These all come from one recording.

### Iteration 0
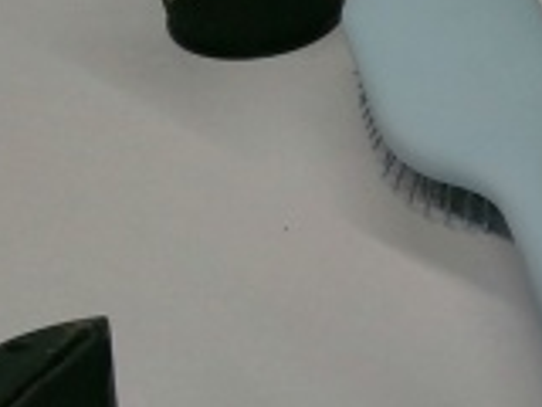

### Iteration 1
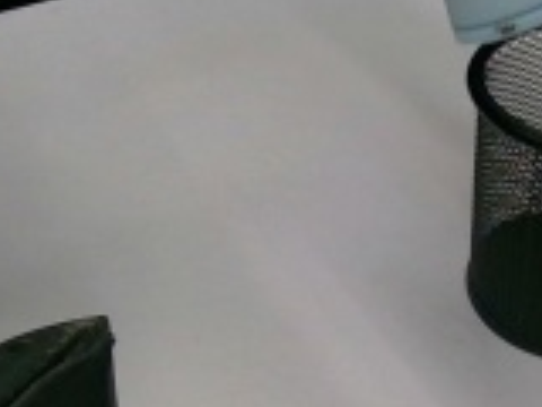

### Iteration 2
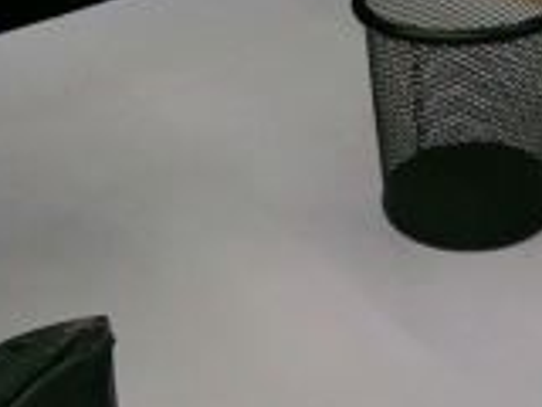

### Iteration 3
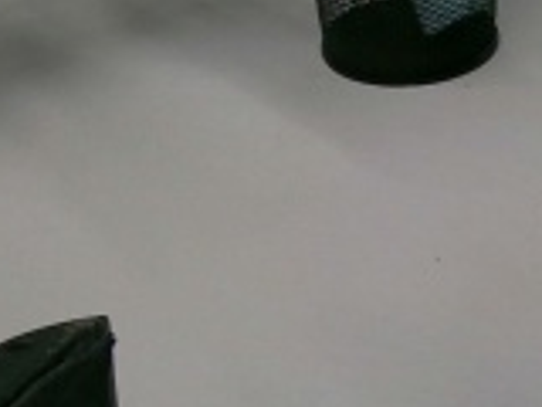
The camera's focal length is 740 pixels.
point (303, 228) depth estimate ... 26 cm
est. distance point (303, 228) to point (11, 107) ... 18 cm
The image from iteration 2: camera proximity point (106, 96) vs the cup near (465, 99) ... The cup near (465, 99)
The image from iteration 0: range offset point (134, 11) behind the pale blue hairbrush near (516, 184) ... 19 cm
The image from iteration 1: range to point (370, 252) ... 32 cm
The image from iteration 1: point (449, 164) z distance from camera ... 36 cm
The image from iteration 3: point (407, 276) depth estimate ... 23 cm
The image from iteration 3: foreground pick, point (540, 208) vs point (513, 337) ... Point (513, 337)
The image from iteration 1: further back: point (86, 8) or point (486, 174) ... Point (86, 8)
